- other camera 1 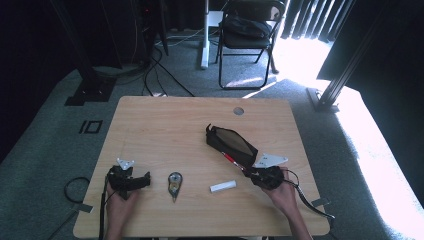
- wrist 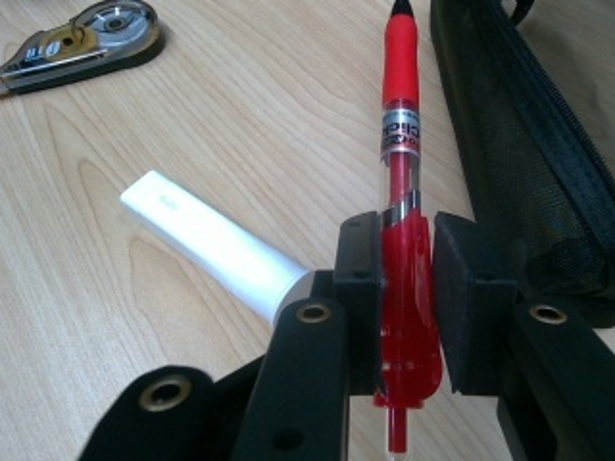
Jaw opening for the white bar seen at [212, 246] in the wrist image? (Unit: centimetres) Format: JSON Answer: {"result_cm": 2.2}
